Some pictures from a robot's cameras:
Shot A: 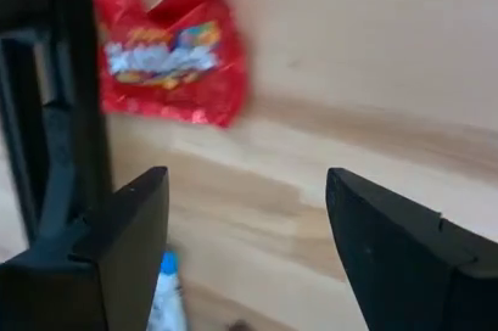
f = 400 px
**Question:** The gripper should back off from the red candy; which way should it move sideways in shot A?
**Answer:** right

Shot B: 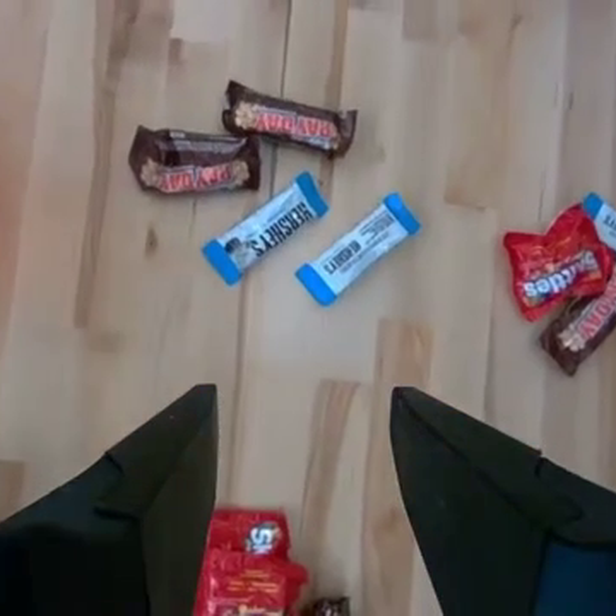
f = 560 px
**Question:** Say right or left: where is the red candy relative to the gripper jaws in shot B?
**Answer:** right

